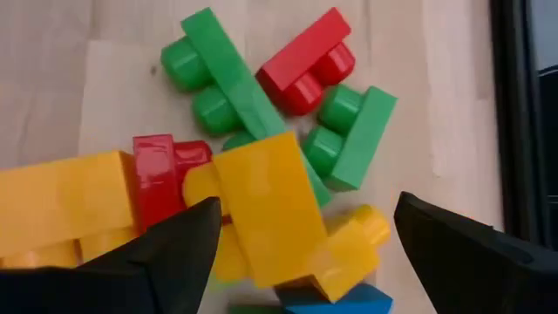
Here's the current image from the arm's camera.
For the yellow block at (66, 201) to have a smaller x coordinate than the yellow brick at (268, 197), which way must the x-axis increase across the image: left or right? Right.
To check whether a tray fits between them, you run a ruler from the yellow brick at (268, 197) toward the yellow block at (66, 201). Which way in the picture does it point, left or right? Left.
